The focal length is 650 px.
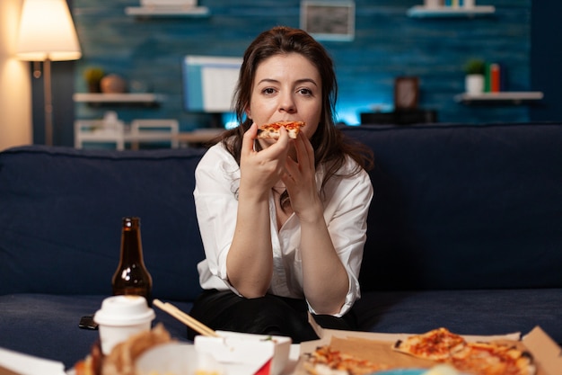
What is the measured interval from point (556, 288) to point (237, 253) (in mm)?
1143

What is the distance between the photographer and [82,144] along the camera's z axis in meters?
5.86

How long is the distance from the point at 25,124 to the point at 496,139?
4.36 meters

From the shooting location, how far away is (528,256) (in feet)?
6.73

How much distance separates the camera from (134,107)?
6.01 m

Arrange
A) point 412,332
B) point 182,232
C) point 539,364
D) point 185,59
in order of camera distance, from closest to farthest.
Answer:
point 539,364 < point 412,332 < point 182,232 < point 185,59

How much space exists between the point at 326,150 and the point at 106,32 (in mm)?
4660

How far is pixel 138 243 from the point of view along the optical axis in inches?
44.5

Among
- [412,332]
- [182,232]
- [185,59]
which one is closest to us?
[412,332]

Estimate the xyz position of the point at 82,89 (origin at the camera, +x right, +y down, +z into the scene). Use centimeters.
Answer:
(-183, -90, 596)

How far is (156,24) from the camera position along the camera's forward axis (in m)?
5.94

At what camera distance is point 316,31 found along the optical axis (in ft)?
19.7

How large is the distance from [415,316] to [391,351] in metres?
0.69

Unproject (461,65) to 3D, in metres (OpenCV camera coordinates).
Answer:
(1.67, -1.13, 6.00)

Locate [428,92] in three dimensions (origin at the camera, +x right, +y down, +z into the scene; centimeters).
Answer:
(137, -88, 601)

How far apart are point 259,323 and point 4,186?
116cm

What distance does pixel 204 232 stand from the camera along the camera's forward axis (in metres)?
1.69

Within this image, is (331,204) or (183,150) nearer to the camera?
(331,204)

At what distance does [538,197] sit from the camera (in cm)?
207

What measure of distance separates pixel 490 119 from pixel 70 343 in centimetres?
520

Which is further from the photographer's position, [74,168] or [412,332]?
[74,168]

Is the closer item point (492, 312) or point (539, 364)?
point (539, 364)

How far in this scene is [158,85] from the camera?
235 inches
